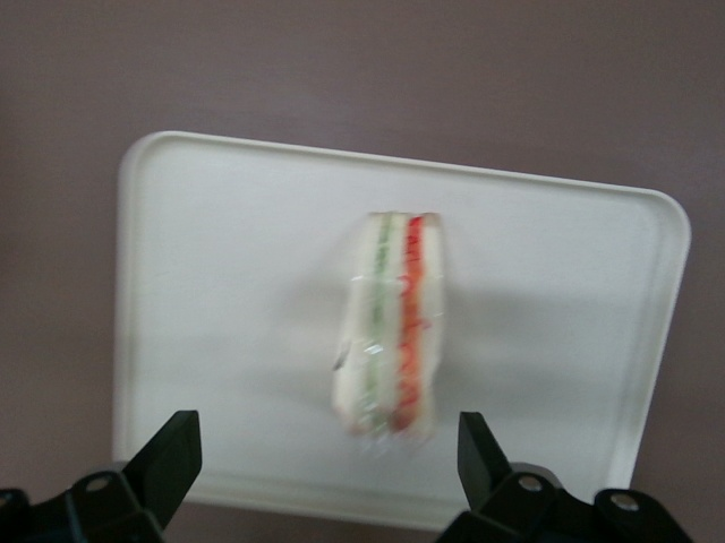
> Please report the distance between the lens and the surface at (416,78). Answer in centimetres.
28.5 cm
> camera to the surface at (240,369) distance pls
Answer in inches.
12.6 in
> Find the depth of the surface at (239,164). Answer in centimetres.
29.6 cm
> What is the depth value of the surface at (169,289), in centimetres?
31.2 cm
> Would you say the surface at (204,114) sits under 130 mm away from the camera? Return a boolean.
false
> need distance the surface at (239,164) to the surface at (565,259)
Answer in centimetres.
23.1 cm
